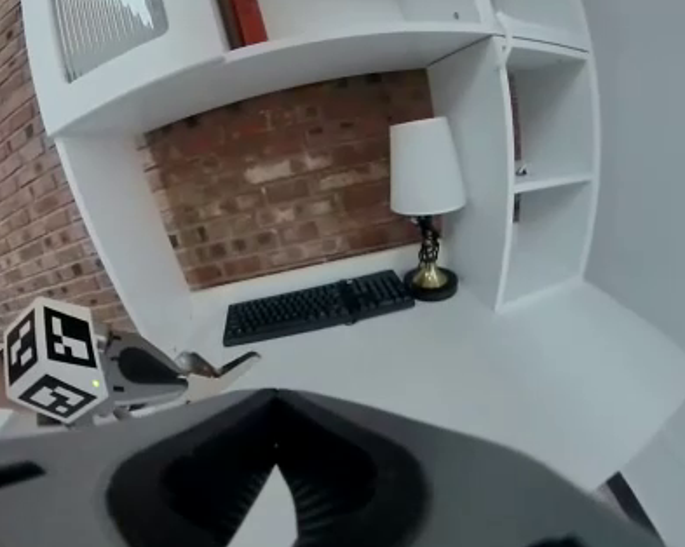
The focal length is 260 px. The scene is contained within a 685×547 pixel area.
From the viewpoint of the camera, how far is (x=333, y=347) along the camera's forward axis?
0.513 metres

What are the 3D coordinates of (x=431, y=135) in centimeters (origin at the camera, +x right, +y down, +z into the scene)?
(17.0, -24.8, 45.0)

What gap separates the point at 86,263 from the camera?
1.892 ft

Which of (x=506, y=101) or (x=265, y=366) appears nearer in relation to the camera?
(x=506, y=101)

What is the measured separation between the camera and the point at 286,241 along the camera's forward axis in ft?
2.275

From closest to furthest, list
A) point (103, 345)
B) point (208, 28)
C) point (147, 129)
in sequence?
point (103, 345) → point (208, 28) → point (147, 129)

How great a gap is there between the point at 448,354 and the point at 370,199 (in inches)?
16.71

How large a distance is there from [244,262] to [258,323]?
0.211 m

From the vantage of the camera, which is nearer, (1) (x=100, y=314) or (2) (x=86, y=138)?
(2) (x=86, y=138)

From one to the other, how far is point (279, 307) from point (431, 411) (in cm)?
38.8

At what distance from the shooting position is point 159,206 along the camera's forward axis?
573mm

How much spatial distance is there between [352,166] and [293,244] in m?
0.259

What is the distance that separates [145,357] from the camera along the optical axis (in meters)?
0.247

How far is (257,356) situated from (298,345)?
212 millimetres

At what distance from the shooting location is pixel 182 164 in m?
0.543

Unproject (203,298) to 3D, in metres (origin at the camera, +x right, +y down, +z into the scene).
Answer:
(-0.367, 0.071, 0.633)

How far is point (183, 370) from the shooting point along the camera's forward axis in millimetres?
283

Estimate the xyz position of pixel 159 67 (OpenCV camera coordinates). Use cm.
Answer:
(-21.5, -26.2, 22.2)

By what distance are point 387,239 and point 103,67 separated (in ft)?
2.381

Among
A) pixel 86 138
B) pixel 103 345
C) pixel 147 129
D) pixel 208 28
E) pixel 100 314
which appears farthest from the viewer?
pixel 100 314

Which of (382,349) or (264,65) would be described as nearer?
(264,65)

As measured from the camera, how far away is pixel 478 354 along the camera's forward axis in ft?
1.480

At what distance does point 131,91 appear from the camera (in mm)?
226
